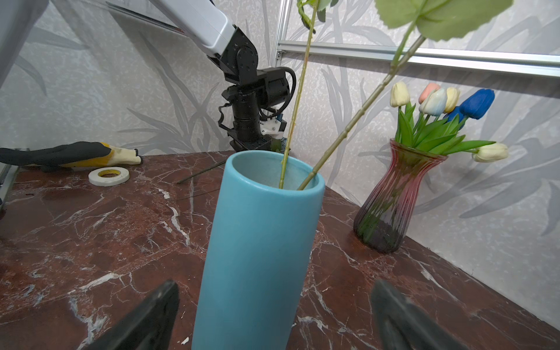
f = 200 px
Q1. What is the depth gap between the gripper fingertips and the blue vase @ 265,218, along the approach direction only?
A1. 2.9 centimetres

